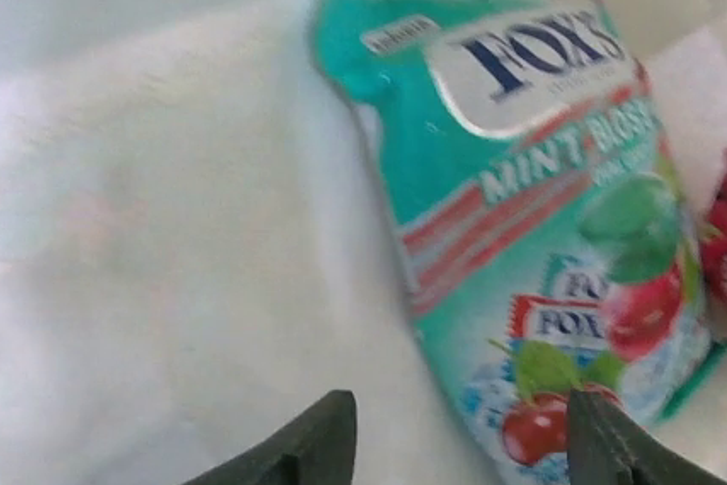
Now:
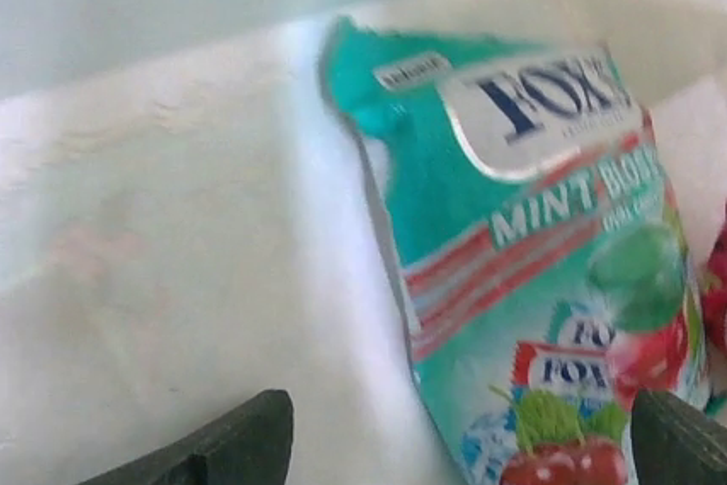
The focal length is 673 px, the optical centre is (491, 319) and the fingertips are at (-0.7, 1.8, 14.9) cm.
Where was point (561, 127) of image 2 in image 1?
[549, 83]
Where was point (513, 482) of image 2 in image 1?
[513, 430]
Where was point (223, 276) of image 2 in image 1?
[228, 239]
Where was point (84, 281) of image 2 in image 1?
[99, 247]
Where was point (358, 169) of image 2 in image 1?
[351, 131]
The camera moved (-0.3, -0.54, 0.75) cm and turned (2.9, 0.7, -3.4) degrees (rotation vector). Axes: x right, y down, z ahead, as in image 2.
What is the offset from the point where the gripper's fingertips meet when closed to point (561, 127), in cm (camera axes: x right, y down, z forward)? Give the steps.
Match in image 1: (549, 83)
Lens distortion: small
With the camera's turn undone = (549, 83) rotated by (-2.9, -0.7, 3.4) degrees = (553, 124)
Disparity in x = 553 - 561 = -8 px, too small to triangulate
Estimated depth ≈ 18.2 cm
Right of the camera = (x - centre x) · depth / focal length = (561 - 491) · 18.2 / 673 = 1.9 cm
Down from the camera = (y - centre y) · depth / focal length = (127 - 319) · 18.2 / 673 = -5.2 cm
Offset = (right, down, depth) - fingertips = (1.9, -5.2, 18.2) - (-0.7, 1.8, 14.9) = (2.6, -7.0, 3.3) cm
If I closed now, would that point be between the fingertips? no
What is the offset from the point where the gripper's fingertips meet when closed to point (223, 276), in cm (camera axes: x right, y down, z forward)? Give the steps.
Match in image 1: (228, 239)
Lens distortion: small
With the camera's turn undone = (228, 239) rotated by (-2.9, -0.7, 3.4) degrees = (224, 257)
Disparity in y = 257 - 276 = -19 px
Pixels from centre = 257 - 319 = -62 px
Depth = (focal length · move down - pixels from centre · move ahead) / disparity = (673 · (-0.54) - (-62) · 0.75) / (-19) = (-363.42 - (-46.5)) / (-19) = -316.92 / (-19) = 16.7 cm
Right of the camera = (x - centre x) · depth / focal length = (223 - 491) · 16.7 / 673 = -6.7 cm
Down from the camera = (y - centre y) · depth / focal length = (276 - 319) · 16.7 / 673 = -1.1 cm
Offset = (right, down, depth) - fingertips = (-6.7, -1.1, 16.7) - (-0.7, 1.8, 14.9) = (-6.0, -2.9, 1.8) cm
If I closed now, would that point be between the fingertips? no
